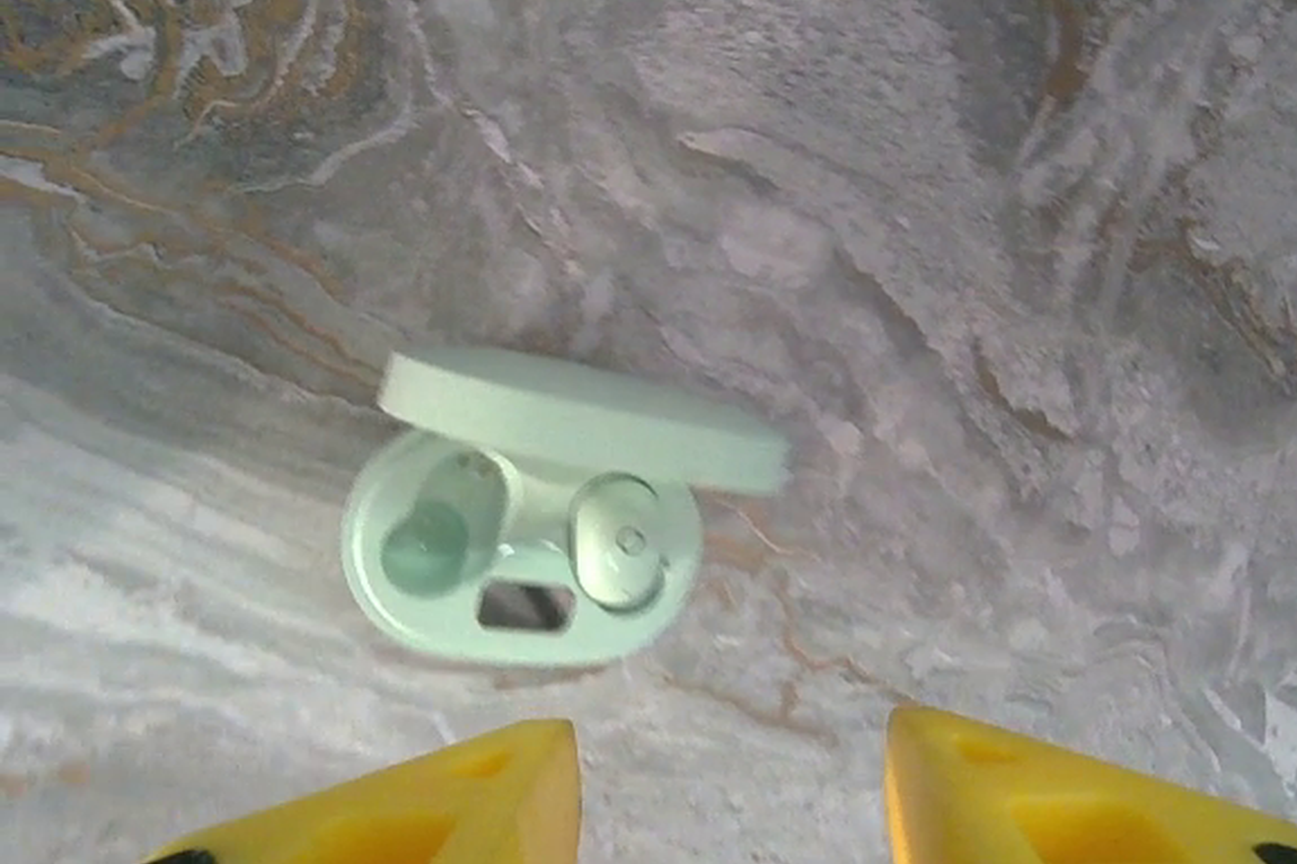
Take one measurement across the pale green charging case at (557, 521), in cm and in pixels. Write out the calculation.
True span ≈ 5.8 cm
Opposite edges: (361, 474), (699, 556)
Apparent span = √((699 − 361)² + (556 − 474)²) = 348 px
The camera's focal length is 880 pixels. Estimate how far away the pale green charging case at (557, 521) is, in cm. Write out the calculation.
Depth = focal length × true span / apparent span = 880 × 5.8 / 348 = 14.7 cm
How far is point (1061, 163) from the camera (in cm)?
20.1
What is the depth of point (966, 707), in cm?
21.4
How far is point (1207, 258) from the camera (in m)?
0.226
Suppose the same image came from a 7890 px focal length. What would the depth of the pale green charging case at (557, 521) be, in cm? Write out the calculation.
Depth = focal length × true span / apparent span = 7890 × 5.8 / 348 = 131.5 cm
